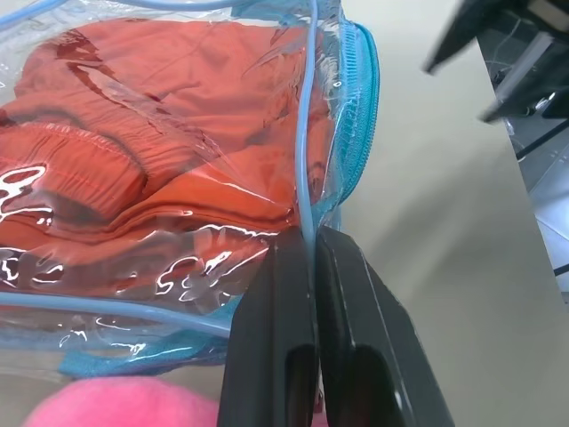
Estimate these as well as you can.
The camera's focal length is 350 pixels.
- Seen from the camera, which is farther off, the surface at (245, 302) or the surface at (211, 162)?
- The surface at (211, 162)
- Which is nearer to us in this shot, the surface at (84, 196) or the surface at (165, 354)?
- The surface at (165, 354)
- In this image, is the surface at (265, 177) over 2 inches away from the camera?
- Yes
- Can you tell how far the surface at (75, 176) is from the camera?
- 5.1 inches
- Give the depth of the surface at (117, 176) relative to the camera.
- 5.1 inches
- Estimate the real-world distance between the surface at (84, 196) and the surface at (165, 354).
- 2.6 inches
